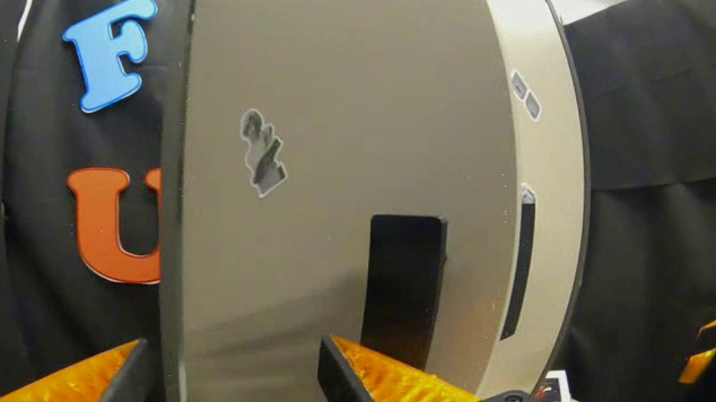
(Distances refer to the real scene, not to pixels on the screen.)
The Euclidean distance from pixel column 261, row 385 to pixel column 233, row 381 measures 0.032 m.
Along the camera's viewing axis, pixel column 169, row 383 is 0.278 m out.
Relative to the camera, pixel column 335, row 383 sits at a depth of 0.125 m.
The z-distance from the camera to pixel column 0, row 238 is 0.479 m.
Behind pixel column 63, row 387, at a greater camera distance, sits pixel column 233, row 381, by 0.187 m.
